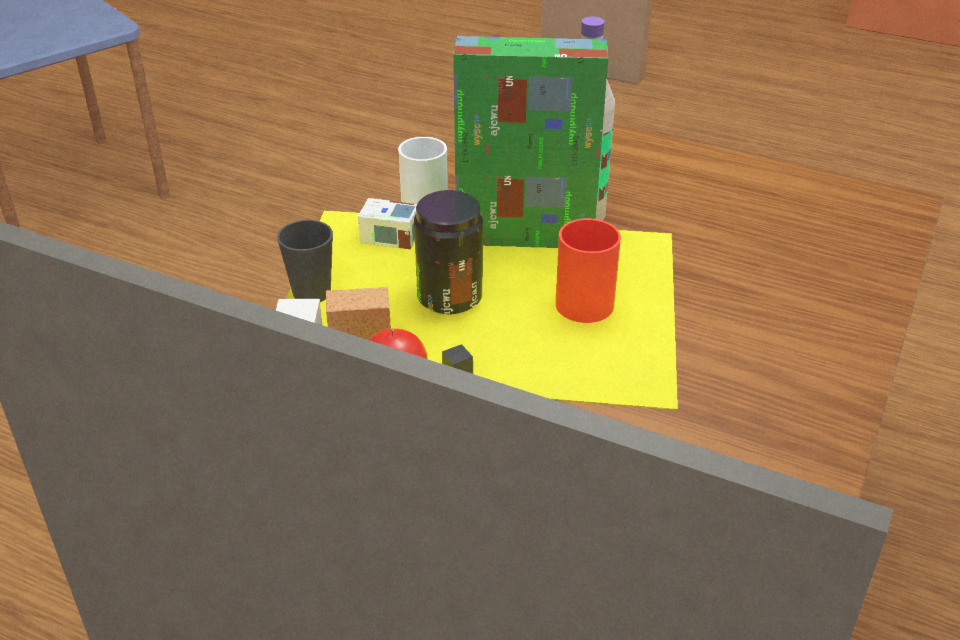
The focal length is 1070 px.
From this vantage point, how far off is the mug seen at (587, 270), in centimetres? Number only. 135
From this vantage point, how far off is the cube seen at (458, 358), in centimetres? Number only. 130
From this vantage point, how far off is the box seen at (529, 133), in centimetres? Number only. 142
From this vantage point, how far off is pixel (605, 619), in centimetres? Number only. 78
From this vantage point, how far off is pixel (527, 203), in centimetres? Number only. 149
